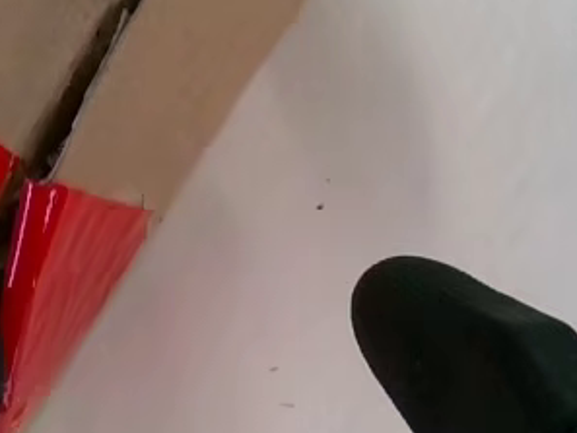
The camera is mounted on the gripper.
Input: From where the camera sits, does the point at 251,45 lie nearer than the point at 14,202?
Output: Nope
